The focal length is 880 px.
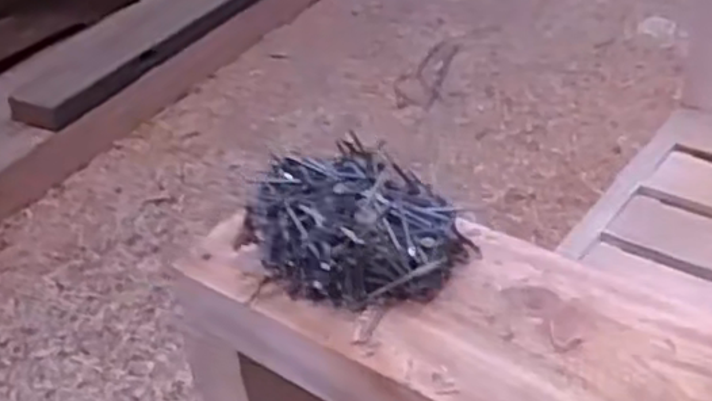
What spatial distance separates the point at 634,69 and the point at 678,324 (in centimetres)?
153.4

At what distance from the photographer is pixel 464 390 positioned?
11.68 inches

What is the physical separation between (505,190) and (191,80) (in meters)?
0.739

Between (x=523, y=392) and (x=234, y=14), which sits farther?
(x=234, y=14)

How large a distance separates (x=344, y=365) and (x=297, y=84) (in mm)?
1522

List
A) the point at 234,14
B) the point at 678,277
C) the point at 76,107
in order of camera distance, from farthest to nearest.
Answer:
1. the point at 234,14
2. the point at 76,107
3. the point at 678,277

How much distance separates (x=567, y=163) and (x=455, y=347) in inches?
49.86

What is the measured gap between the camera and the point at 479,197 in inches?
57.78

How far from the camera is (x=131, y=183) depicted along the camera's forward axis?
5.059 feet

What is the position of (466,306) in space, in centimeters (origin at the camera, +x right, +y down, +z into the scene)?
(4.2, 4.0, 33.4)

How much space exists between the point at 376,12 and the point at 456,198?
804mm

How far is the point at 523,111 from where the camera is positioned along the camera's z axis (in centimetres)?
166.4

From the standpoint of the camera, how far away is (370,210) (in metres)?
0.338

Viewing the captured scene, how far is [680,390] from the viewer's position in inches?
11.51

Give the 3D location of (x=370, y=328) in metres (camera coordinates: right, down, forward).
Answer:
(0.005, 0.048, 0.329)

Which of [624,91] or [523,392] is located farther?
[624,91]

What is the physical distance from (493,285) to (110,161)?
1.358 m

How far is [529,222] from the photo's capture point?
1.417 meters

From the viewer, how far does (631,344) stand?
1.018ft

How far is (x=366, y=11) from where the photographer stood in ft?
7.014

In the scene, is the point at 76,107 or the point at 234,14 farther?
the point at 234,14

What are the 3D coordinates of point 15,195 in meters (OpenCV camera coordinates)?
(-0.570, -0.008, 1.479)

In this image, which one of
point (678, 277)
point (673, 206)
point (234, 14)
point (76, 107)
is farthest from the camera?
point (234, 14)
